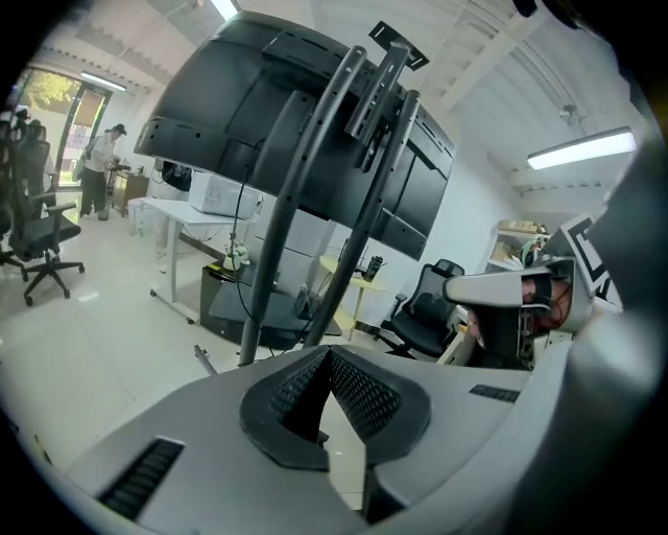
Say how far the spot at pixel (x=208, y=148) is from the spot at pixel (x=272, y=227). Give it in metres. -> About 0.29 meters.
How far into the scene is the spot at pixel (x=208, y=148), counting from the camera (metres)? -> About 0.29 meters.
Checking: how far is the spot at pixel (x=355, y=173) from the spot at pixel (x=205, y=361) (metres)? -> About 1.16 meters.
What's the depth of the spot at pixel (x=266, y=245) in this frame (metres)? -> About 0.34 meters.
